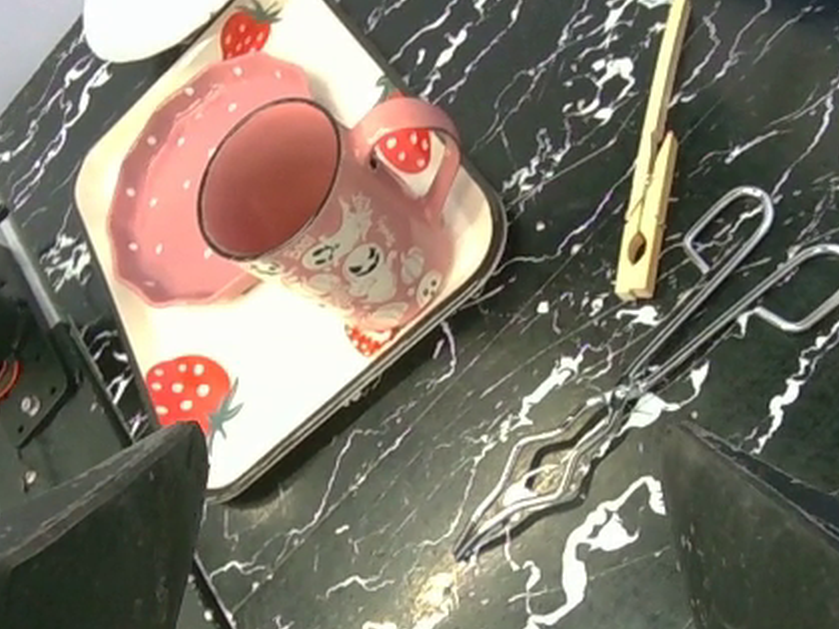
required lateral move for the cup:
Left.
the wooden clamp left-right offset from the fingertips:
117mm right.
fingertips to the strawberry tray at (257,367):
371mm.
